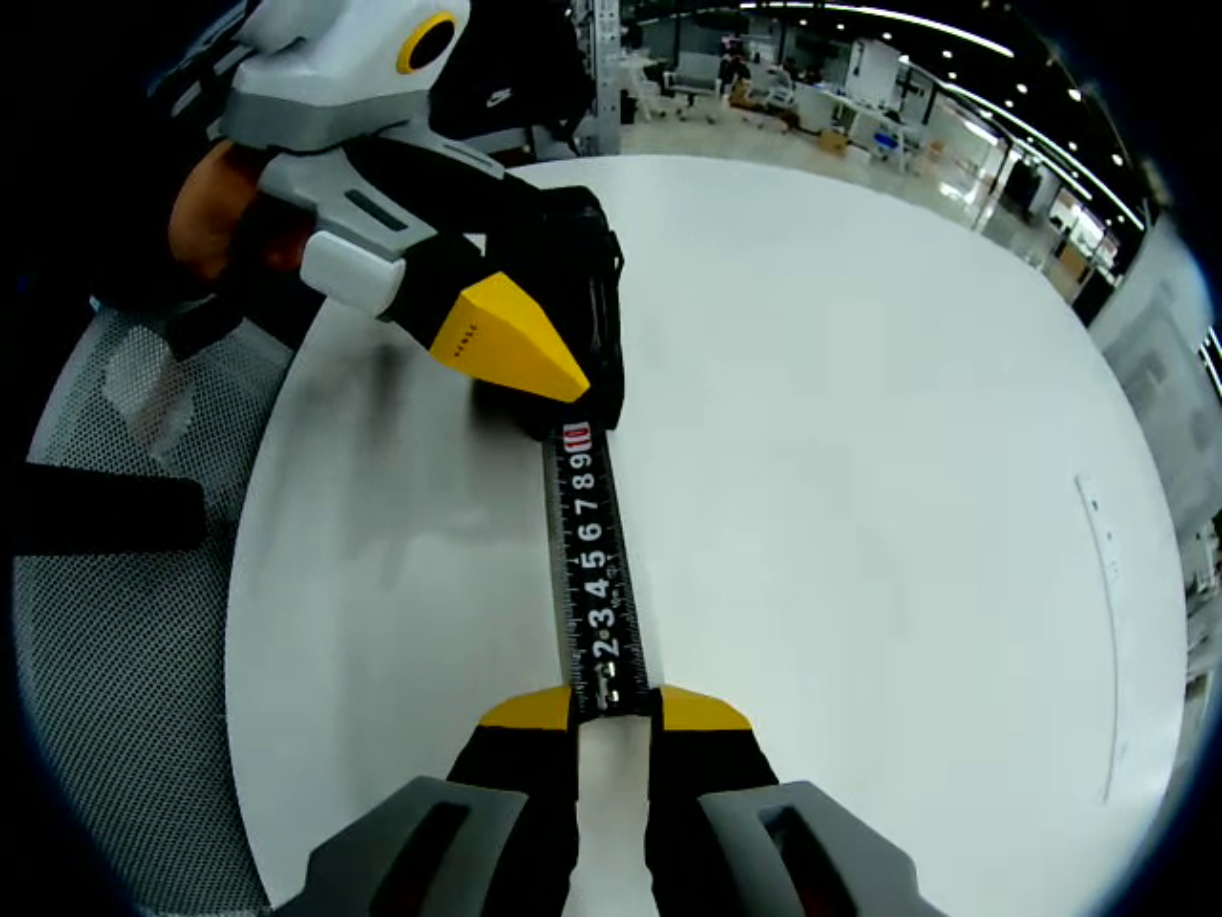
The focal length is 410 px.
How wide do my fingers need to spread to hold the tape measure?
2.3 centimeters

